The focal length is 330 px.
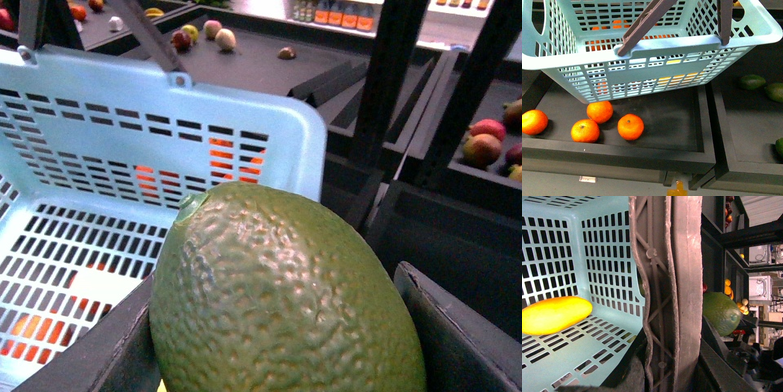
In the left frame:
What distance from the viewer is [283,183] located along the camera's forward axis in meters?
0.314

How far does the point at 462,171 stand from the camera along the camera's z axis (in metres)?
0.677

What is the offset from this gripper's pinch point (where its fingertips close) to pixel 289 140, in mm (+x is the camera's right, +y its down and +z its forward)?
(17, -74, 183)

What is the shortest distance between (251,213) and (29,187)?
451 millimetres

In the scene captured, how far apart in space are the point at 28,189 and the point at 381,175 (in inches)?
24.84

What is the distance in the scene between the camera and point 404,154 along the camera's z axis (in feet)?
2.443

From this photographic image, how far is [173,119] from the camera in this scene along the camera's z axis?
294 mm

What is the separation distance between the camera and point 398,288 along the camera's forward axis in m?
0.096

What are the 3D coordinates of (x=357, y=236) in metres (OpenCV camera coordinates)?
(0.026, 0.010, 0.087)

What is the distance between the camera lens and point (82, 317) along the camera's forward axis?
340 mm

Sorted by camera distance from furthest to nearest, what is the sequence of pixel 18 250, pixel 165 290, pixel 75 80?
pixel 18 250 > pixel 75 80 > pixel 165 290

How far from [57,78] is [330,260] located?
1.032 ft

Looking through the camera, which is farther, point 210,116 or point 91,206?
point 91,206

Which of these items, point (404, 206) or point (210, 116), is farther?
point (404, 206)

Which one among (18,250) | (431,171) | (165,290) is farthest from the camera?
(431,171)

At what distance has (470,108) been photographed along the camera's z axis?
560 millimetres

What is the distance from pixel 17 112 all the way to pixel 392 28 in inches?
21.87

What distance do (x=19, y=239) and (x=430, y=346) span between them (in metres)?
0.459

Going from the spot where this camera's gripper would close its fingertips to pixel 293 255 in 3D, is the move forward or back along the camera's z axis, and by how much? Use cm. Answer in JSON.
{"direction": "back", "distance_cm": 3.3}

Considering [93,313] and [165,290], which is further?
[93,313]

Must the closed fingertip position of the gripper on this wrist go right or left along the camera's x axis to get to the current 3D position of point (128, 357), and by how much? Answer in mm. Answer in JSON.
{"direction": "left", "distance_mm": 35}

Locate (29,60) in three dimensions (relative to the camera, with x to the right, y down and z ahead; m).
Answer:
(-0.202, -0.122, 0.280)

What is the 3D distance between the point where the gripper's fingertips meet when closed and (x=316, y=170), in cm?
14.7

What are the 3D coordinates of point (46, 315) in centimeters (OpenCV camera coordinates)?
(-22.7, 12.2, 33.9)

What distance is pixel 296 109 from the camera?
270 millimetres

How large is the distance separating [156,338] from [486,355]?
0.068 meters

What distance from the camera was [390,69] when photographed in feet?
1.918
